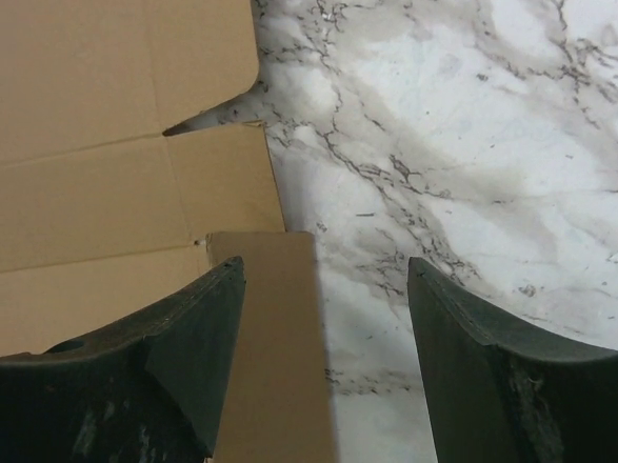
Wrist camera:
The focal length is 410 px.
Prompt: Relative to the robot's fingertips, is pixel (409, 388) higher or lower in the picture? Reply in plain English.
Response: In the picture, pixel (409, 388) appears lower than the robot's fingertips.

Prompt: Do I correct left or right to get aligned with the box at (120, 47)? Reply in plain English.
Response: To line up with the box, the gripper must shift left.

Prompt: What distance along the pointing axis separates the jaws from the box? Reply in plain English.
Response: The forward distance from the fingertips along the gripper's pointing direction to the box is 13.3cm.

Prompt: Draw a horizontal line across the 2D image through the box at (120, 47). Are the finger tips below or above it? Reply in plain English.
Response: The finger tips appear below the box at (120, 47) in the 2D image.

